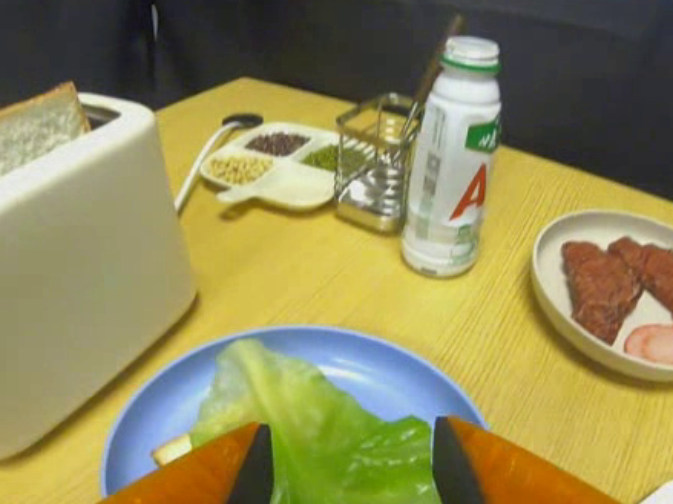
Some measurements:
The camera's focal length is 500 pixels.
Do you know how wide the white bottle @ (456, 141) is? 5.5 cm
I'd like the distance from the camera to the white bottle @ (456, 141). 31.6 cm
